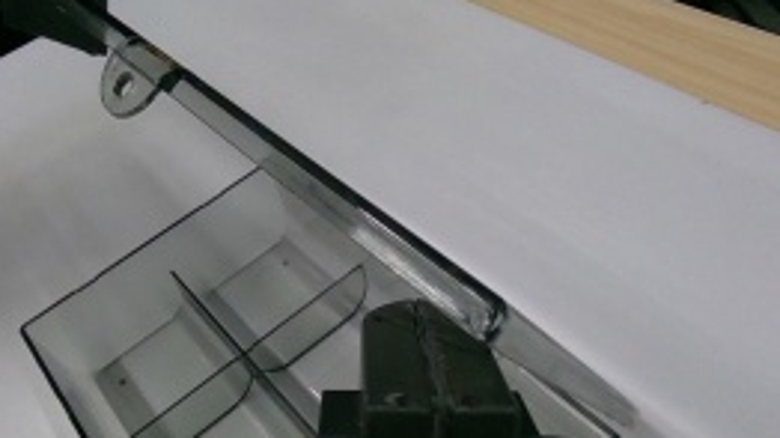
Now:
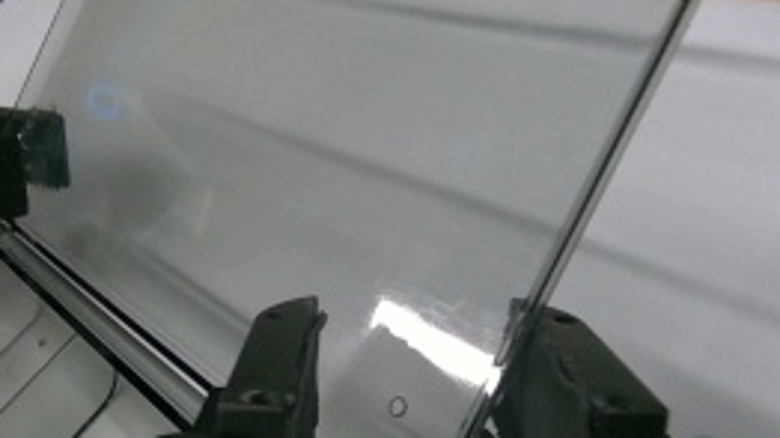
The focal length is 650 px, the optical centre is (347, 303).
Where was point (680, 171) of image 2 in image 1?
[768, 259]
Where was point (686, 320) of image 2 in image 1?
[759, 349]
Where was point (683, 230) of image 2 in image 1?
[764, 296]
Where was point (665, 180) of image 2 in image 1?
[758, 262]
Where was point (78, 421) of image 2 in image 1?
[329, 326]
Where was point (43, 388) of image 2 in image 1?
[294, 297]
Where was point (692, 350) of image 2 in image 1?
[760, 367]
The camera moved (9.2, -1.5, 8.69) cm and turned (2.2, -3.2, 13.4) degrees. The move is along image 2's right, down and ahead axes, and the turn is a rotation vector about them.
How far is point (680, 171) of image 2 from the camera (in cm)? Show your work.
Match in image 1: (768, 259)
Lens distortion: small
Corrected for the turn = (768, 259) rotated by (-2.2, 3.2, -13.4) degrees = (799, 179)
Parallax in x = 799 - 680 = 119 px
Pixels from centre = 799 - 347 = 452 px
Depth = (focal length × move right - pixels from centre × move ahead) / parallax = (650 × 9.2 - 452 × 8.69) / 119 = (5980 - 3927.88) / 119 = 2052.12 / 119 = 17.2 cm
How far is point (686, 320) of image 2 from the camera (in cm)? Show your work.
Match in image 1: (759, 349)
Lens distortion: small
Corrected for the turn = (759, 349) rotated by (-2.2, 3.2, -13.4) degrees = (814, 271)
Parallax in x = 814 - 686 = 128 px
Pixels from centre = 814 - 347 = 467 px
Depth = (focal length × move right - pixels from centre × move ahead) / parallax = (650 × 9.2 - 467 × 8.69) / 128 = (5980 - 4058.23) / 128 = 1921.77 / 128 = 15.0 cm
